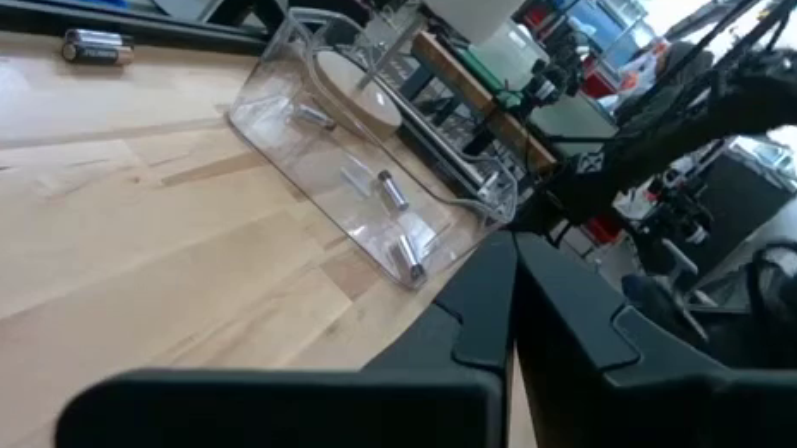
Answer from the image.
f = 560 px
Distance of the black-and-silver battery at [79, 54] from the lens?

The depth is 375 mm.

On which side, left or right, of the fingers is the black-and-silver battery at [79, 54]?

Left, as far as I can tell.

